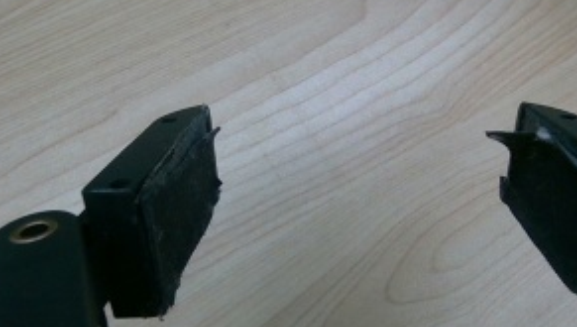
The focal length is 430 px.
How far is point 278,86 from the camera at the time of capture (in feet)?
0.667

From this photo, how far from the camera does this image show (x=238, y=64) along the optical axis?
0.210 m

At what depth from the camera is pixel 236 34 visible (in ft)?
0.711

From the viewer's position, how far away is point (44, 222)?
3.04 inches

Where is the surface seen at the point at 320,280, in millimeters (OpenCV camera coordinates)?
(13, 45, 168)

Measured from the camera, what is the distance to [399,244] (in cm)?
17.1

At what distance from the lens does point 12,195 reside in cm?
19.1

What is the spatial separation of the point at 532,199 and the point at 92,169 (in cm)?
17.0

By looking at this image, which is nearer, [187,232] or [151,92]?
[187,232]

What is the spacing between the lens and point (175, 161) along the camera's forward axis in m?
0.090

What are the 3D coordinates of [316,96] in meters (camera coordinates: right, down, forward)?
(0.013, -0.032, 0.200)

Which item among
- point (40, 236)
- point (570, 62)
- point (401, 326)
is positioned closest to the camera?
point (40, 236)

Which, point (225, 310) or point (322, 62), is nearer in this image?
point (225, 310)

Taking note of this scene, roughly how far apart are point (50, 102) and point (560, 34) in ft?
0.823

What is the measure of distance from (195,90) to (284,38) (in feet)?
0.166

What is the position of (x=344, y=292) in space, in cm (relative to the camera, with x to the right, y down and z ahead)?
(2.2, 4.9, 16.5)

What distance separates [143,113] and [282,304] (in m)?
0.105

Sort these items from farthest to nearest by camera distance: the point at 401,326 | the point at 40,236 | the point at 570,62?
the point at 570,62, the point at 401,326, the point at 40,236

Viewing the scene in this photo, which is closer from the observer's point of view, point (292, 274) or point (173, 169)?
point (173, 169)

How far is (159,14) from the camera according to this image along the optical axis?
8.82 inches

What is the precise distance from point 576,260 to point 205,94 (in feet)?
0.540

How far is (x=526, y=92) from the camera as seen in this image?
0.194 meters

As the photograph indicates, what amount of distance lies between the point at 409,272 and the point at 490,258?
0.110 feet
